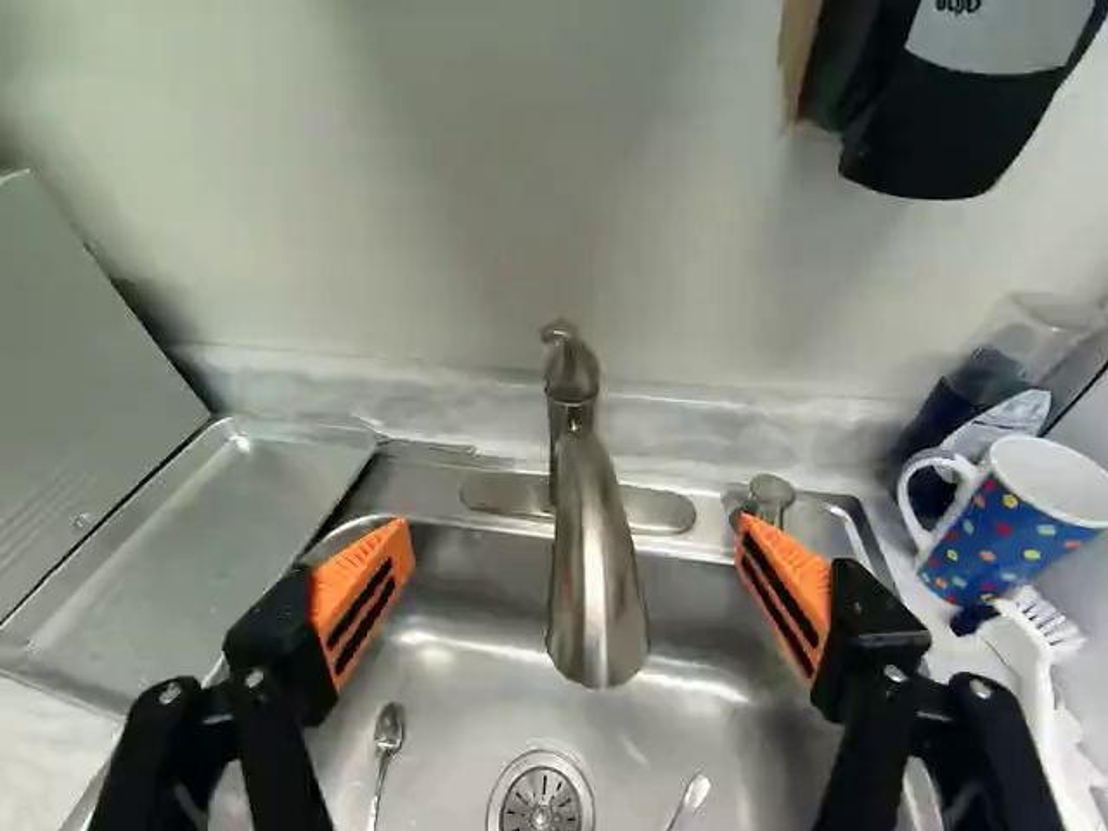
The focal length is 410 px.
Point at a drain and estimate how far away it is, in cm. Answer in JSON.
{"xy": [541, 795], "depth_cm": 45.1}
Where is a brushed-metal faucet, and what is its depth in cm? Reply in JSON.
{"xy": [598, 648], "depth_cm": 18.4}
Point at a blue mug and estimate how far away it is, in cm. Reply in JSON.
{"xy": [1029, 506], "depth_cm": 28.6}
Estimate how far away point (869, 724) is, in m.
0.093
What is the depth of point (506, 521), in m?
0.447
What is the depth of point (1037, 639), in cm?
30.2
